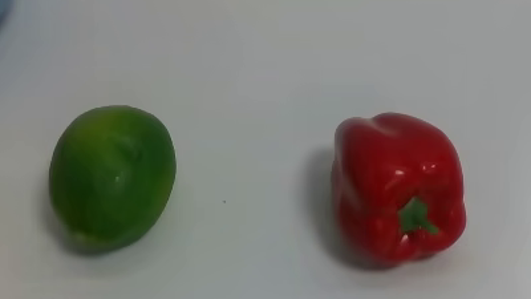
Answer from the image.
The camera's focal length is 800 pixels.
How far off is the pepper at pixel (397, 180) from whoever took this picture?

42.2cm

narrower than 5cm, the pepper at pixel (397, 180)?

no

